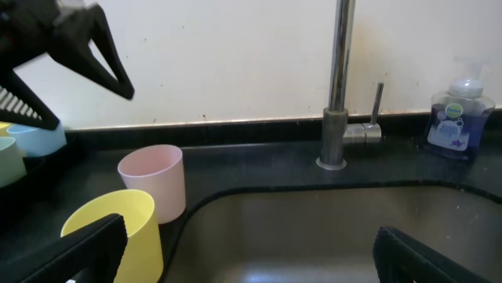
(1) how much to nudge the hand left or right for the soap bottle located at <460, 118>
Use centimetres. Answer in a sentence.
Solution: The lateral offset of the soap bottle located at <460, 118> from the gripper fingertips is 28.4 cm to the right.
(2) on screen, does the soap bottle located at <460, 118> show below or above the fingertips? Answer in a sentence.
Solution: In the image, the soap bottle located at <460, 118> is above the fingertips.
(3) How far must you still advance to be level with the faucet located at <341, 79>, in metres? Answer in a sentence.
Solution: Counting only the direction the gripper points, the faucet located at <341, 79> is ahead of the jaw tips by 0.301 m.
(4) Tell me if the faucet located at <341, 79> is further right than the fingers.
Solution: Yes
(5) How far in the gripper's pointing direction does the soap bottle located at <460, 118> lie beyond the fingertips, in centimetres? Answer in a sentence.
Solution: Counting only the direction the gripper points, the soap bottle located at <460, 118> is ahead of the jaw tips by 27.7 cm.
